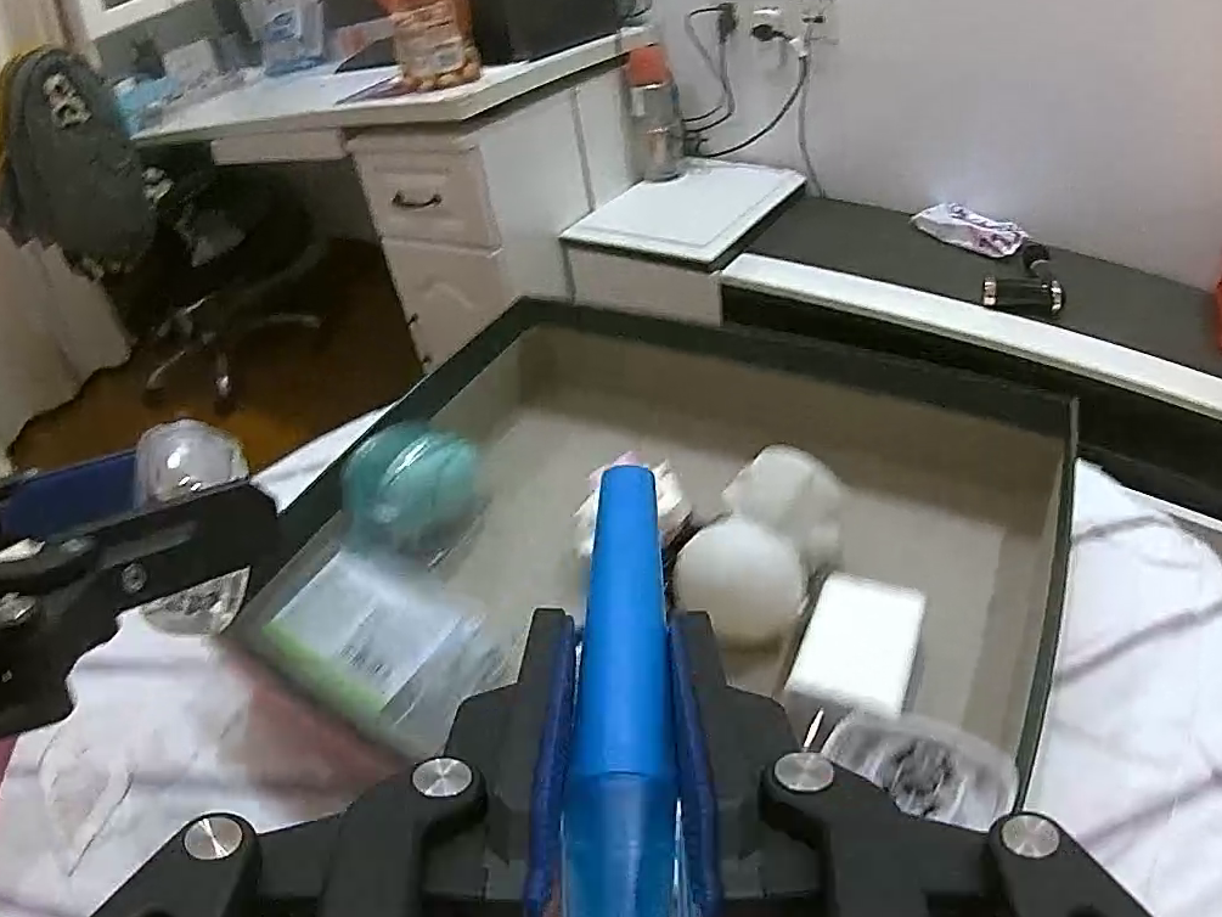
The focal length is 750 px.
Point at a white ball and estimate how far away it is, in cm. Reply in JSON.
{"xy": [739, 572], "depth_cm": 25.4}
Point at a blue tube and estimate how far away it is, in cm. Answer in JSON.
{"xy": [625, 890], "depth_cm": 8.4}
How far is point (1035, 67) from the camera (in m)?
0.964
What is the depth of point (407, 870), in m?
0.062
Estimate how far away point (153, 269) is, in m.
1.631
